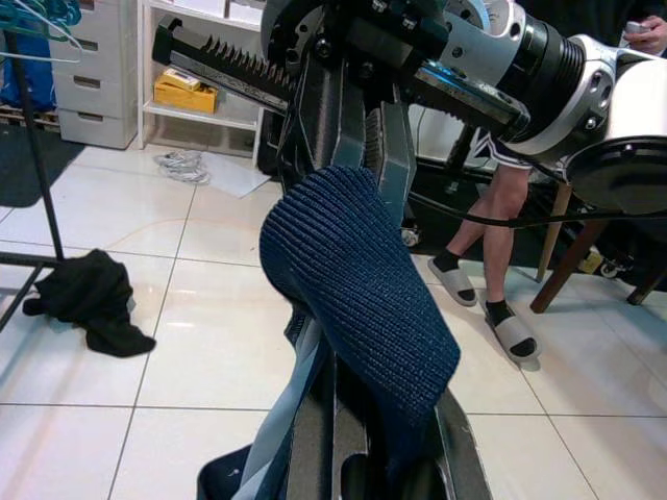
Question: Check if point (118, 397) is closer to camera than point (366, 49). True or false?
Answer: false

Question: By what amount is point (549, 439) deeper than point (158, 410)? I need it in centimeters. Leave out the unit.
Answer: 16.6

Question: Depth check: which is nearer the camera, point (571, 41) or point (58, 442)?
Answer: point (571, 41)

Question: Please tell me the depth of point (140, 369) as seen from the camera. I need it in centimeters. Leave out the unit.
Answer: 103.3

Question: I need the actual distance from point (571, 41) to point (549, 439), not the on-screen one. I need it in centimeters. Leave out the unit.
Answer: 117.7

Question: Compute the norm of the vector from point (140, 369) to point (118, 397). I need it in centimeters. Leave out the unit.
Answer: 8.0

Question: Can you estimate how far point (158, 410) is from point (58, 442)? I need it in centimeters. Leave out the unit.
Answer: 19.8

